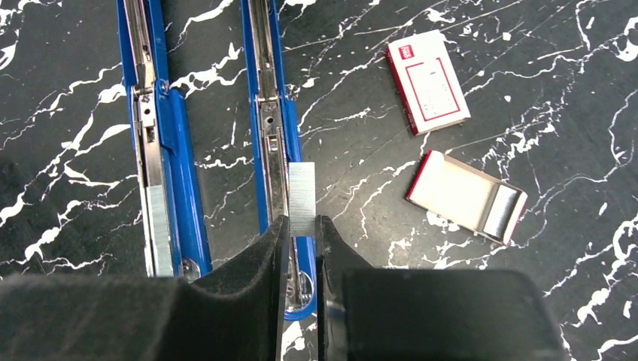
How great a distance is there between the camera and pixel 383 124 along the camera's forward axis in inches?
9.33

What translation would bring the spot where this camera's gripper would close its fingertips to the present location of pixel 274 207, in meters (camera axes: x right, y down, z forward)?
(-0.021, -0.003, 0.055)

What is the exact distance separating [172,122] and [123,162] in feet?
0.16

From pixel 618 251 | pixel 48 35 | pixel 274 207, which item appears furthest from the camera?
pixel 48 35

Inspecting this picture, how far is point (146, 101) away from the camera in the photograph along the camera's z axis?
21.3 cm

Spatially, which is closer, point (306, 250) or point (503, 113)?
point (306, 250)

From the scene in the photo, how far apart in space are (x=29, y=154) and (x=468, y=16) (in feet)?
1.12

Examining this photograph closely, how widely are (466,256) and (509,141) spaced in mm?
89

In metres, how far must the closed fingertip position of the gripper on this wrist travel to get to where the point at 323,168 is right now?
0.09

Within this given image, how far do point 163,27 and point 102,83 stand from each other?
0.206 feet

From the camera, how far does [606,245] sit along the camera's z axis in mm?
226

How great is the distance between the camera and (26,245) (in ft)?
0.75

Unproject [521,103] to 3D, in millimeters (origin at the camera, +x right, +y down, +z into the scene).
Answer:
(148, -59, 238)

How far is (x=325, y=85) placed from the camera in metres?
0.24

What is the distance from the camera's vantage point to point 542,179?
9.13 inches

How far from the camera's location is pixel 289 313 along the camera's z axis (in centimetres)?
21.5

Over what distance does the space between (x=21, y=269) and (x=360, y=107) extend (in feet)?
0.88

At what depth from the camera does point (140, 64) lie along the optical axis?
0.22 meters

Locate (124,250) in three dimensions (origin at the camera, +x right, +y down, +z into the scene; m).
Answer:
(-0.138, 0.047, 0.228)

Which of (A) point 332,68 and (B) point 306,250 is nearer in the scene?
(B) point 306,250

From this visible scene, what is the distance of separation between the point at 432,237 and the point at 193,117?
19.2cm

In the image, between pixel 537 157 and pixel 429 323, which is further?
pixel 537 157

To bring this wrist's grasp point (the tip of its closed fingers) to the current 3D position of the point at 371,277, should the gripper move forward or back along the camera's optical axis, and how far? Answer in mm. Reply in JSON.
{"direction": "back", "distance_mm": 115}

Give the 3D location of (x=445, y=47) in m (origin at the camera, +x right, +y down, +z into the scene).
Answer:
(0.090, -0.098, 0.232)

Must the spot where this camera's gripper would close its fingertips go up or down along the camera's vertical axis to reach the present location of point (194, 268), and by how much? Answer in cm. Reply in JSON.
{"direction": "down", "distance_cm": 4.0}

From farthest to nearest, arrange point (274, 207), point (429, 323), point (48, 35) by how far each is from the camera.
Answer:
point (48, 35) > point (274, 207) > point (429, 323)

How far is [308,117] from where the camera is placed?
0.24m
